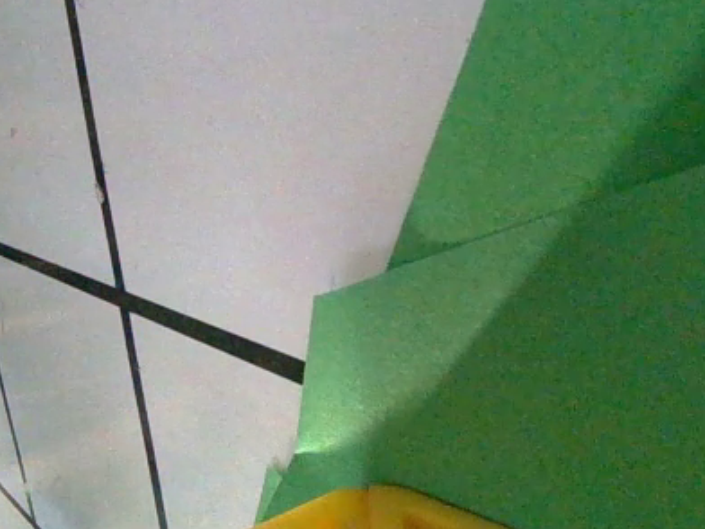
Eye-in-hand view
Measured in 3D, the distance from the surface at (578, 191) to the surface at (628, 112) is 0.008 metres.
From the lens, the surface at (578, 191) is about 0.062 metres away.
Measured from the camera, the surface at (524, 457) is 0.072 metres away.
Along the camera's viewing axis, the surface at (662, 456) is 0.061 metres out.
